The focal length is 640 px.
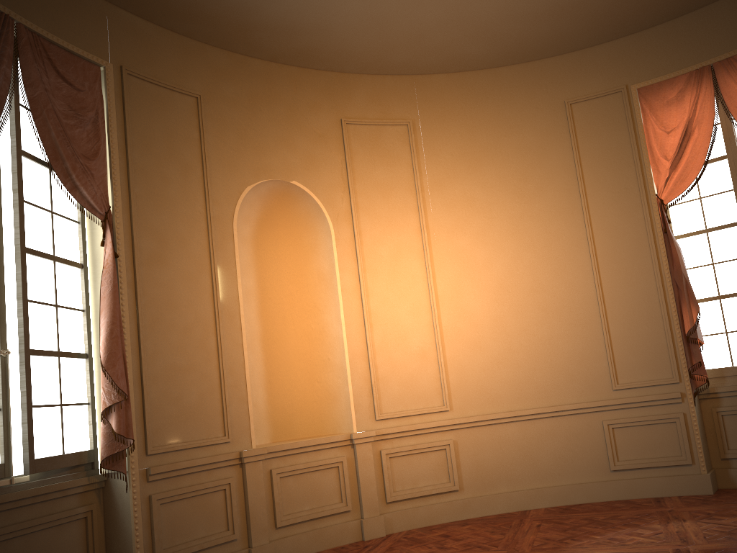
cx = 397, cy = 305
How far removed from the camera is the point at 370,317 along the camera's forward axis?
19.0ft

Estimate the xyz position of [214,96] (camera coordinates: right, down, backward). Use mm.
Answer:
(-1531, -1753, -5334)

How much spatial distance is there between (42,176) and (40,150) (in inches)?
6.9

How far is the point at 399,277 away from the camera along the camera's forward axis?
595 centimetres

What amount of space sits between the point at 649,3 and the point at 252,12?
11.2ft

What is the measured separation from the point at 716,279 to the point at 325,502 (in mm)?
3974

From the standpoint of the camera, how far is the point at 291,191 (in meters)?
5.77

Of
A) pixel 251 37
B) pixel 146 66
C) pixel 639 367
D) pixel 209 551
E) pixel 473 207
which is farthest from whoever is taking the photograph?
pixel 473 207

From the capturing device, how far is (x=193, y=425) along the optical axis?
4644mm

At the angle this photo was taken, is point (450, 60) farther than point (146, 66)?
Yes

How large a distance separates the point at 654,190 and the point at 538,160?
1.11 metres

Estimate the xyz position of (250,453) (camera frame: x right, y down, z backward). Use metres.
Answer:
(-1.13, 1.12, -4.86)

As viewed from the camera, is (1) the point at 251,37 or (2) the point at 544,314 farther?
(2) the point at 544,314

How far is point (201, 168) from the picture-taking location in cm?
511

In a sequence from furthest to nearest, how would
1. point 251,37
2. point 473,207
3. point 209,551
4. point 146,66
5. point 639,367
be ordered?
point 473,207, point 639,367, point 251,37, point 146,66, point 209,551

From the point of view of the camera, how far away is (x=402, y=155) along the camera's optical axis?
20.2 ft

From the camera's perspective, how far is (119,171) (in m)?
4.51

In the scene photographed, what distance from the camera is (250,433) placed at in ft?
16.4

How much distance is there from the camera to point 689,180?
5755mm

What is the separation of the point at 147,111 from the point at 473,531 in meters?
4.16

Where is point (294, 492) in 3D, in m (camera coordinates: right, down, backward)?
(-0.84, 1.50, -5.14)

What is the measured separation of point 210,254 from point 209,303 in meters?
0.39

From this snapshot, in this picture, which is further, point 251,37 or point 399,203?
point 399,203
